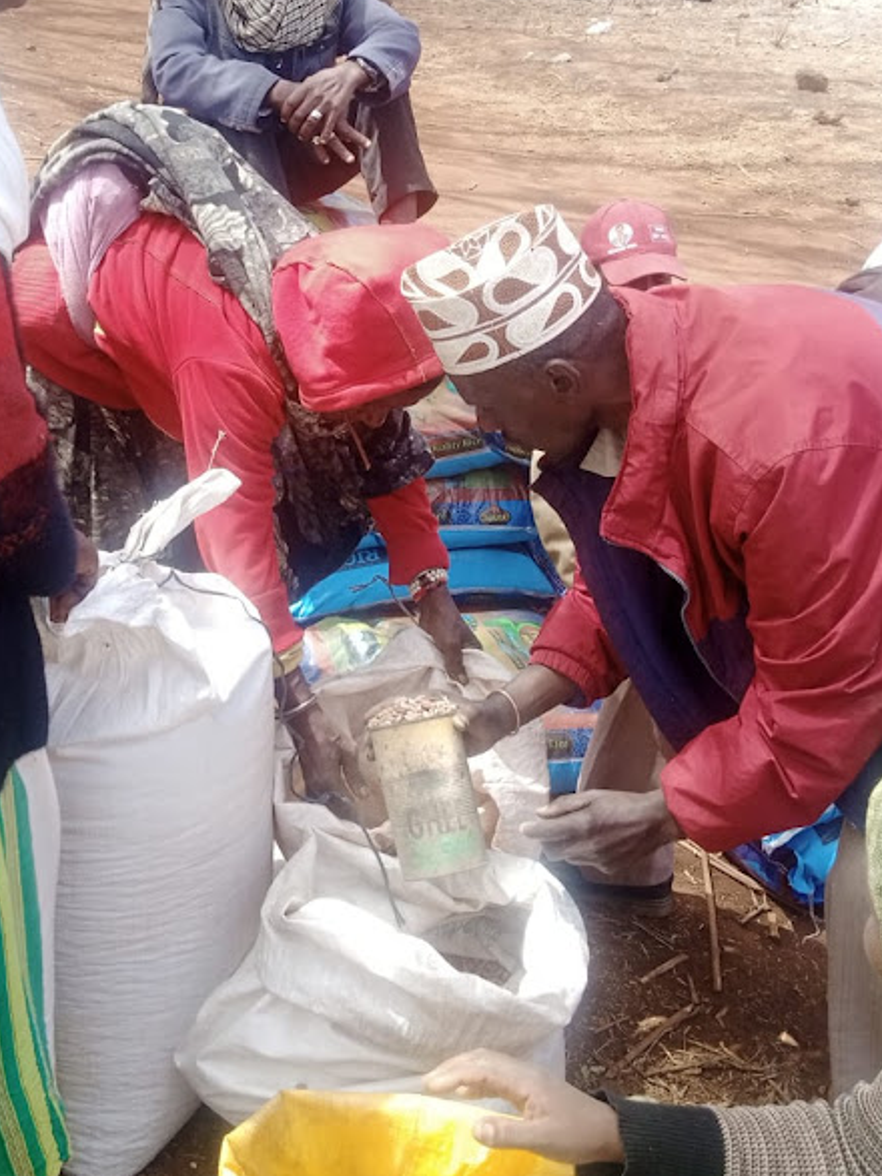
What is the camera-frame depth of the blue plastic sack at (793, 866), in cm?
269.1
